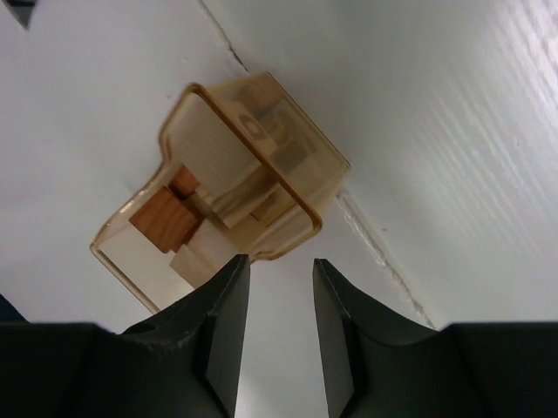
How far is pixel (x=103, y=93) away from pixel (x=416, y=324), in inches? 10.2 in.
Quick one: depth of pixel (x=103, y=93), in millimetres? 244 mm.
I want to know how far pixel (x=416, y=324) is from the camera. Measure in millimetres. 75 mm.
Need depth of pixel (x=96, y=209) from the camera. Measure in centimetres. 31.6 cm.
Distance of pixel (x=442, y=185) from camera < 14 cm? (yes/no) No.
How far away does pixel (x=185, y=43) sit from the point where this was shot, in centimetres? 20.0 cm.
